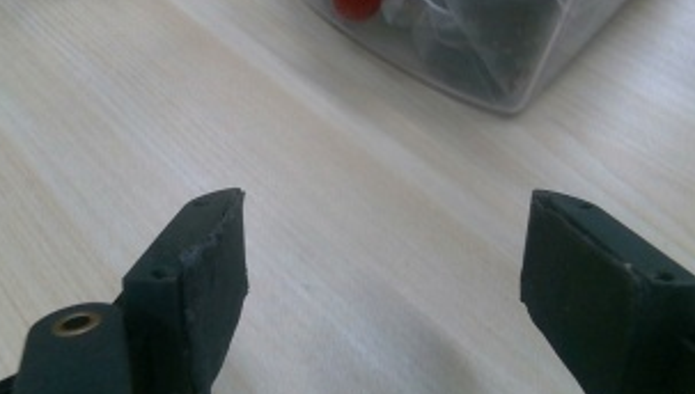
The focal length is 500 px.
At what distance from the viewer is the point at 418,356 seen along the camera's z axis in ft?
0.44

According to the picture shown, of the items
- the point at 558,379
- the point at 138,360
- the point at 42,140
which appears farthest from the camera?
the point at 42,140

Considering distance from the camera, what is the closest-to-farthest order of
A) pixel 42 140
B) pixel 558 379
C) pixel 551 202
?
pixel 551 202
pixel 558 379
pixel 42 140

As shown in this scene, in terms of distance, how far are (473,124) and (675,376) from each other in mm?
121

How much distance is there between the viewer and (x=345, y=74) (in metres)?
0.19

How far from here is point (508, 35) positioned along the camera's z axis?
15.1 centimetres

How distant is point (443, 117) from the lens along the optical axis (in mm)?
181

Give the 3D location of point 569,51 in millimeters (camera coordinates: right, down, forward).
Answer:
(83, -54, 185)

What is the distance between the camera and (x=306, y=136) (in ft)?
0.56

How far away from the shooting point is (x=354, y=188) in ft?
0.53

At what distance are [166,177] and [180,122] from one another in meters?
0.02

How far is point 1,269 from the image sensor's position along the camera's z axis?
0.13m

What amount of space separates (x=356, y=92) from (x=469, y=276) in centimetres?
7.9

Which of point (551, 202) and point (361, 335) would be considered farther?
point (361, 335)

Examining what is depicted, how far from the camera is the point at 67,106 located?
169 millimetres

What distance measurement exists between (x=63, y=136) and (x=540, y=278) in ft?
0.49

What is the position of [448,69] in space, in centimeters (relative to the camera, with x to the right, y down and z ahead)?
(3.6, -4.5, 17.5)

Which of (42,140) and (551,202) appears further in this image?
(42,140)

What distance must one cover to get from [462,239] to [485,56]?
0.06 meters

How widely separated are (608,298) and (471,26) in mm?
106

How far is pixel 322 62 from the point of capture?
0.19 m

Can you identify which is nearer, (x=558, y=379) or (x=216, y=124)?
(x=558, y=379)

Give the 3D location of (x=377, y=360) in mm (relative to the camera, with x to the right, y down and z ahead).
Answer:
(8, 43, 132)
